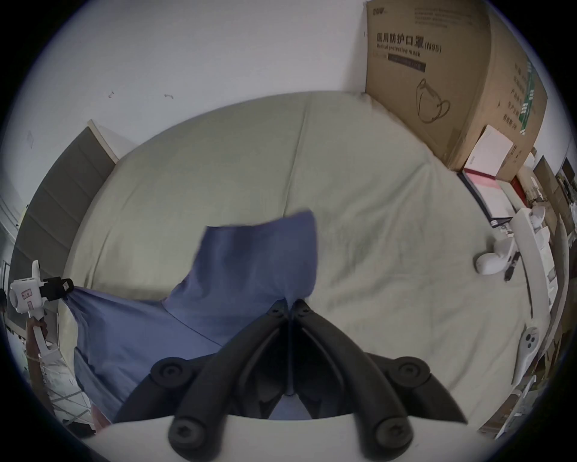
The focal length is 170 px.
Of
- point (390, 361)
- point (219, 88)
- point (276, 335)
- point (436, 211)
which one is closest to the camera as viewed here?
point (390, 361)

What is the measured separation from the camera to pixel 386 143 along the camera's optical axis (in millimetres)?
323

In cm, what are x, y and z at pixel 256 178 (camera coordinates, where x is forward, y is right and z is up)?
(29.9, -5.8, 9.7)

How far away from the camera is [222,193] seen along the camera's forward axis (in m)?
0.291

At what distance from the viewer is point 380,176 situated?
269 millimetres

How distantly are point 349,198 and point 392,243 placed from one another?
0.305 ft

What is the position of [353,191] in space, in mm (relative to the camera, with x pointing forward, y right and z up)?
(257, 105, 64)

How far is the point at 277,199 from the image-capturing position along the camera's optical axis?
0.872 ft

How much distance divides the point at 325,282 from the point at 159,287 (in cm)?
25.3

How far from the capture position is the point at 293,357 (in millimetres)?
80

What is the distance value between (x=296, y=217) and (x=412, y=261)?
0.575ft

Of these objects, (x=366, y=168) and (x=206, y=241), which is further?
(x=366, y=168)

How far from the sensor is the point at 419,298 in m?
0.163

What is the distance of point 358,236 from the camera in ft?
0.712

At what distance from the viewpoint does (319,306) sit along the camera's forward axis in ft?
0.592

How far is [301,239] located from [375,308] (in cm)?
12.6

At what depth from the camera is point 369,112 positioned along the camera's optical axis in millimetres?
422

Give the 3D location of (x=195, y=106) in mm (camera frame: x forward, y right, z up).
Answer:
(586, -439, 591)

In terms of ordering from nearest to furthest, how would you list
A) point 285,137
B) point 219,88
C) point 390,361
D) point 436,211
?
point 390,361
point 436,211
point 285,137
point 219,88

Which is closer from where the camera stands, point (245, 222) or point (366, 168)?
point (245, 222)

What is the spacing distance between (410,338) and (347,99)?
729 millimetres

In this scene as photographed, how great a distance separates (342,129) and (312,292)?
38.6 cm

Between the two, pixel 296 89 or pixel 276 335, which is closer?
pixel 276 335
